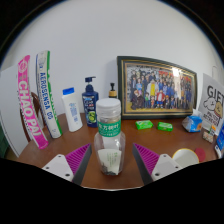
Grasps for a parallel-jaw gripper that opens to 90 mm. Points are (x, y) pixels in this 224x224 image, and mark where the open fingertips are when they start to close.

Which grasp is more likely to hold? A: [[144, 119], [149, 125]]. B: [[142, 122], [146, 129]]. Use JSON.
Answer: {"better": "B", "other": "finger_hits_object"}

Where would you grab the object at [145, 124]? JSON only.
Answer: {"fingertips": [[134, 122], [140, 130]]}

